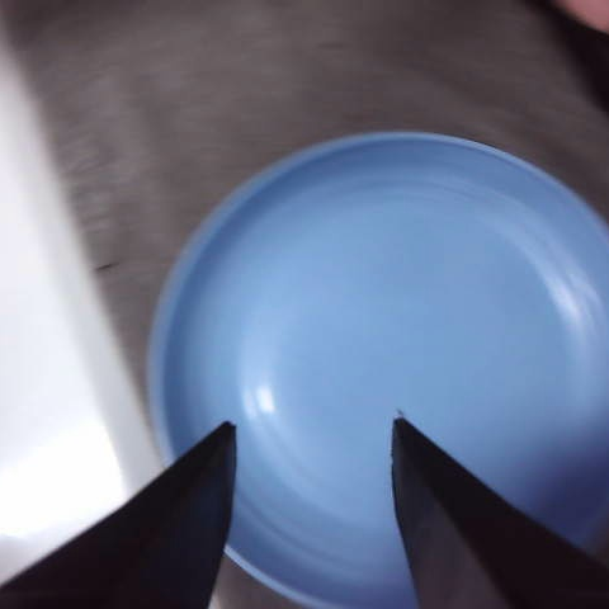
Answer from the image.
### In image terms, is the blue plate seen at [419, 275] left of the end effector? (yes/no)
No.

### Please tell me the depth of the blue plate as seen from the camera. Roughly is fine. Reply in plain English.
Looks like 25 cm.

